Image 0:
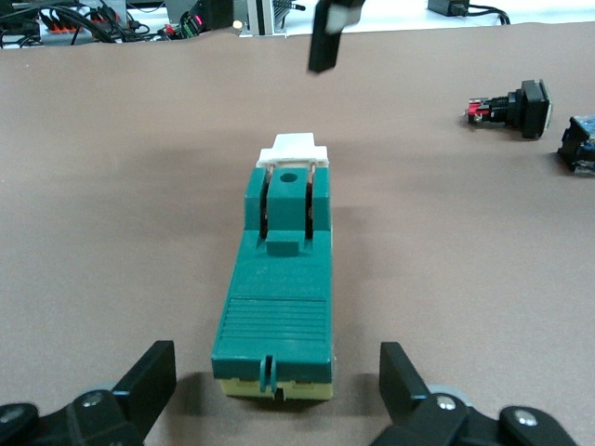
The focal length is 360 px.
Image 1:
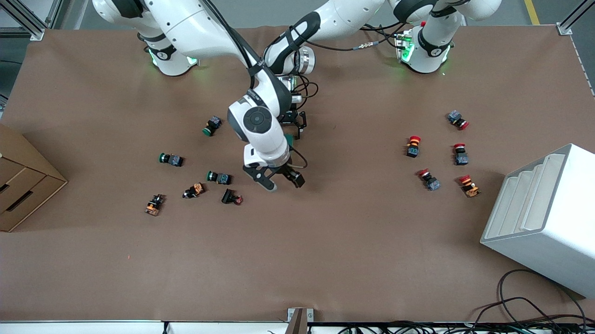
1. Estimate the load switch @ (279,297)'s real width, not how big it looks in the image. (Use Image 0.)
About 42 millimetres
